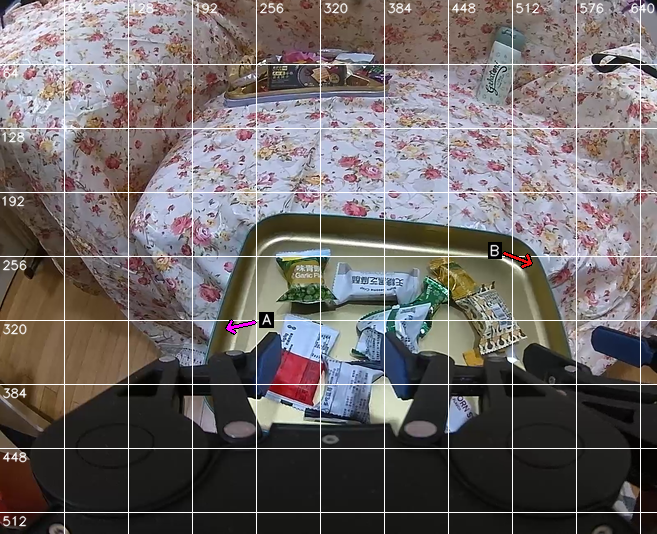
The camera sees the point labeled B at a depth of 290 millimeters.
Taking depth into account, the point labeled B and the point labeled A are 321 millimeters apart.
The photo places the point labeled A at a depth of 257 millimeters.
